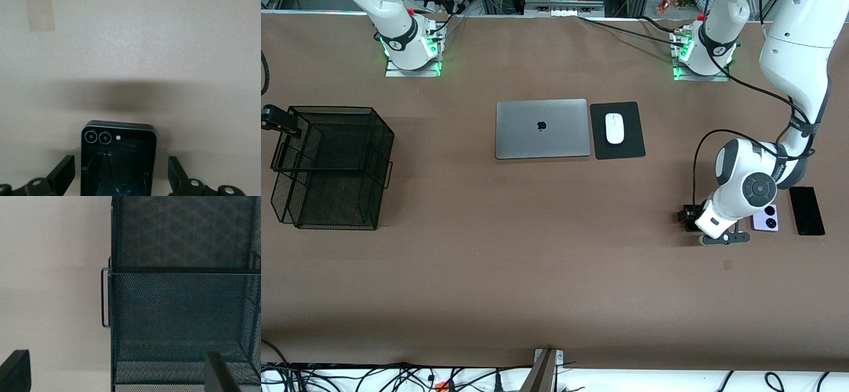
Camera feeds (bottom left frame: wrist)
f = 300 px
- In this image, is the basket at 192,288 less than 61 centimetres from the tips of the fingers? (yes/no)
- Yes
